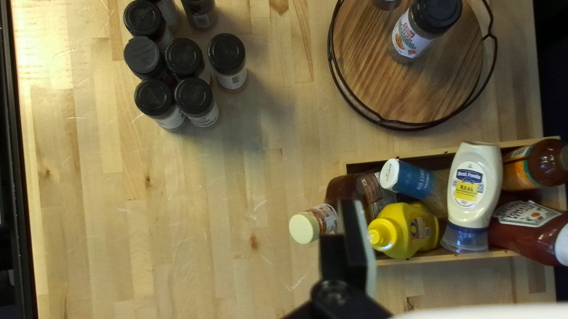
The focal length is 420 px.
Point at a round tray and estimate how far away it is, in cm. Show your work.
Position in the image: (406, 96)
Edge pixels: (329, 64), (495, 64)
Size in pixels = 495 − 329 = 166 px
Real size ≈ 25.3 cm
Distance = focal length × real size ÷ size in pixels = 420 × 25.3 ÷ 166 = 64.0 cm
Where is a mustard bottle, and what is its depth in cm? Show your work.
Position in the image: (403, 232)
Edge pixels: (394, 203), (412, 255)
Size in pixels = √((412 − 394)² + (255 − 203)²) = 55 px
Real size ≈ 7.1 cm
Distance = focal length × real size ÷ size in pixels = 420 × 7.1 ÷ 55 = 54.2 cm
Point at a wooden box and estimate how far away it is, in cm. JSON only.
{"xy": [433, 160], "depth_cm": 57.1}
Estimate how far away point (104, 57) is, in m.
0.597
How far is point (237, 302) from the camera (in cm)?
61.6
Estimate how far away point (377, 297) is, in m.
0.638
